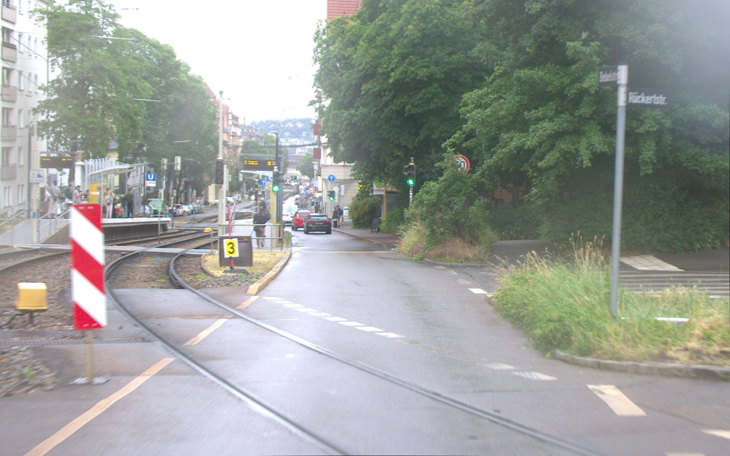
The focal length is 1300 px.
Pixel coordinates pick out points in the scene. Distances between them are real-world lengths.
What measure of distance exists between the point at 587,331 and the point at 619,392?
7.63ft

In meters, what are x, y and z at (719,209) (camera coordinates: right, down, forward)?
(8.83, -0.35, 32.25)

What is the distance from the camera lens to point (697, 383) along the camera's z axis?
1095 centimetres

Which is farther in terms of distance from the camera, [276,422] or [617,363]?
[617,363]

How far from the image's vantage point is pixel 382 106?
2122 inches

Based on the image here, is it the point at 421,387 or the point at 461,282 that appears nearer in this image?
the point at 421,387

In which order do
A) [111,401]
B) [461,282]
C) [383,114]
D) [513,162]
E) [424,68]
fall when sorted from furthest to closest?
[383,114] → [424,68] → [513,162] → [461,282] → [111,401]

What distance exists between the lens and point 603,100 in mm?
29645

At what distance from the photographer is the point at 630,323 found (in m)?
13.3

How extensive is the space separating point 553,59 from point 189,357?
75.7 feet

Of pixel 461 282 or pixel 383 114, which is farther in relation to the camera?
pixel 383 114

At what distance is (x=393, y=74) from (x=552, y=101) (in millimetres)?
20497

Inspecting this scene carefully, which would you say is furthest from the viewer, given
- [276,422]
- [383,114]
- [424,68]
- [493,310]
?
[383,114]

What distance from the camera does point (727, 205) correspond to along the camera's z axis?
32.7 m

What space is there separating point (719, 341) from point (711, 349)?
565mm

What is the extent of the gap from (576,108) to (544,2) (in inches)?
100

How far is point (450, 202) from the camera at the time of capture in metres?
34.2

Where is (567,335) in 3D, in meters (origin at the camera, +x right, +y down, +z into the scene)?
(2.06, 1.12, 13.08)

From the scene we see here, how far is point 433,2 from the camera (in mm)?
49383

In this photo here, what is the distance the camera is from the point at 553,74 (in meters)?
30.2

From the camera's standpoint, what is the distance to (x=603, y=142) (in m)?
29.0

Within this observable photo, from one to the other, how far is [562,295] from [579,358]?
2.46 meters

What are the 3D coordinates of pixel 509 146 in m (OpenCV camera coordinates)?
(3.36, -1.74, 29.79)
